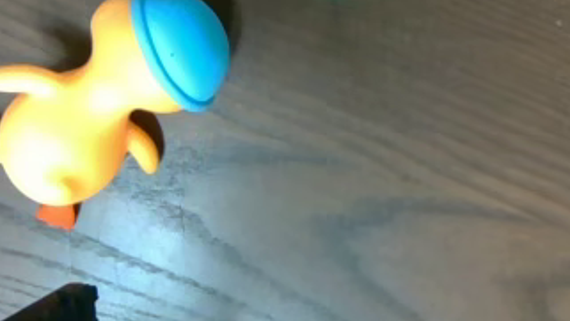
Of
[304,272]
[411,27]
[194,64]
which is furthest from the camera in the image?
[304,272]

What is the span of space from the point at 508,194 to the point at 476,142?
3.3 centimetres

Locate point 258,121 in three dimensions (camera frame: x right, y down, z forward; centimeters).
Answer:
(-1.2, -1.9, 27.2)

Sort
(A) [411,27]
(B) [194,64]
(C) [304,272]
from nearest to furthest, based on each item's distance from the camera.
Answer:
(B) [194,64] < (A) [411,27] < (C) [304,272]

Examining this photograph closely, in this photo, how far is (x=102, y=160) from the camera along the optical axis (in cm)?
23.6

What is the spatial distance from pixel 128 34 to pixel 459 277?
0.653 ft

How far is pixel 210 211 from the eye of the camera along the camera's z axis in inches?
11.01

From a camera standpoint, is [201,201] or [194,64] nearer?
[194,64]

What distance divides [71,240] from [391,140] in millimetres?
157

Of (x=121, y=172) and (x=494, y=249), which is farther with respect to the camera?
(x=494, y=249)

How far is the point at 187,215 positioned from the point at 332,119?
8.2cm

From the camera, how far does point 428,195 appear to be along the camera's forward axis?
286 millimetres

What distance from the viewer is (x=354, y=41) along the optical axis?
0.267 metres

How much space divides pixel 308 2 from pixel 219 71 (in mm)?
61

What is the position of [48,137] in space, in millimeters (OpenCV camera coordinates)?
(-89, -9, 225)

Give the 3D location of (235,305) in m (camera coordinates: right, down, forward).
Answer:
(-0.024, 0.070, 0.290)

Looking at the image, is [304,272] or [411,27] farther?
[304,272]

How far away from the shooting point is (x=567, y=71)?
0.277m

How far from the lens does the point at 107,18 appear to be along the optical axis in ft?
0.736

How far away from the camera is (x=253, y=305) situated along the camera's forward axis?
291 millimetres

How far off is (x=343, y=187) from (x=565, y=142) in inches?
4.60

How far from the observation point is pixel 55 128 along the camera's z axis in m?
0.226

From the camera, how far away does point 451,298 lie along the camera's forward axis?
0.978 ft
